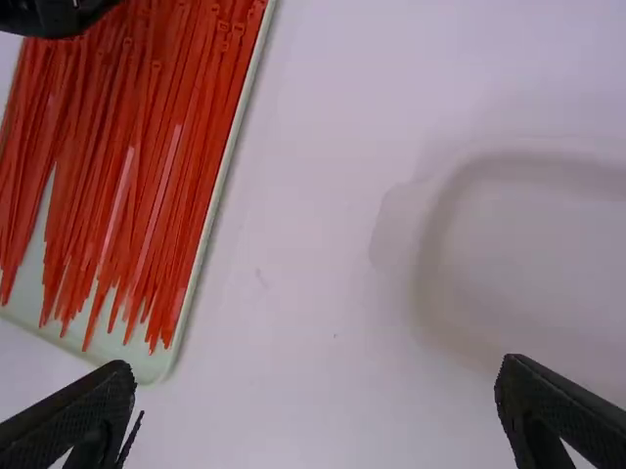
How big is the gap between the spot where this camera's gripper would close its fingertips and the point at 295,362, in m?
0.21

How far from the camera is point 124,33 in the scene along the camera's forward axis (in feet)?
1.13

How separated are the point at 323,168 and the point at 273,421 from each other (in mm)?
200

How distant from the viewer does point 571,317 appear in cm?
23.9

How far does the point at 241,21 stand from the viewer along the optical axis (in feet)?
1.01

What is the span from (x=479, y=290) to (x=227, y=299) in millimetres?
191

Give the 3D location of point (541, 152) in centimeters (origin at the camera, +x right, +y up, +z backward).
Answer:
(14.9, 5.7, -24.9)

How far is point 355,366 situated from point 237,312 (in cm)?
10.3

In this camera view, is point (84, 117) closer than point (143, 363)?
No

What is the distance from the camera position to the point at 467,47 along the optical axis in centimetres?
26.8

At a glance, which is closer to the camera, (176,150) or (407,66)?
(407,66)

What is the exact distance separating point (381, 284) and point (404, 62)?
0.16 meters

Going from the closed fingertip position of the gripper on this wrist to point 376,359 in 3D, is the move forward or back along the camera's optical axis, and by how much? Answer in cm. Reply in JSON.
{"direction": "forward", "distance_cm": 18.1}

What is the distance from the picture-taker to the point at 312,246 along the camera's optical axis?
294mm

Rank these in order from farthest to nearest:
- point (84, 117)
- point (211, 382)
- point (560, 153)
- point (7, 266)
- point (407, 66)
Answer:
point (7, 266) → point (84, 117) → point (211, 382) → point (407, 66) → point (560, 153)

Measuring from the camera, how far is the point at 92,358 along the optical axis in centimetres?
34.7

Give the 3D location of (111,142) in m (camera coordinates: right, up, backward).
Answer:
(-0.184, 0.088, -0.346)

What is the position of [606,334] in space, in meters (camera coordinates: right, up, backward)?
(0.180, -0.059, -0.233)

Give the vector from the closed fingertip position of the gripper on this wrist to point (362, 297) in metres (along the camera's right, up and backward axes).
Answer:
(0.034, -0.008, -0.186)

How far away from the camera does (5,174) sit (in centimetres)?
38.2

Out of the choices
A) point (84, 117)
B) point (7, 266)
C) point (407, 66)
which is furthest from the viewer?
point (7, 266)

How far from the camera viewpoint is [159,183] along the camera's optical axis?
32.8 centimetres

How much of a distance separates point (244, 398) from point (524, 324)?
0.21 meters

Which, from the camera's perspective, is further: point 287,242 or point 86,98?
point 86,98

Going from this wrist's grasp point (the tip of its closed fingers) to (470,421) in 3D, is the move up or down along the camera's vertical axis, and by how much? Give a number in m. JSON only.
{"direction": "down", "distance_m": 0.088}

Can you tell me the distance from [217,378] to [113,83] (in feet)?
0.92

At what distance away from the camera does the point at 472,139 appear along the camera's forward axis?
264mm
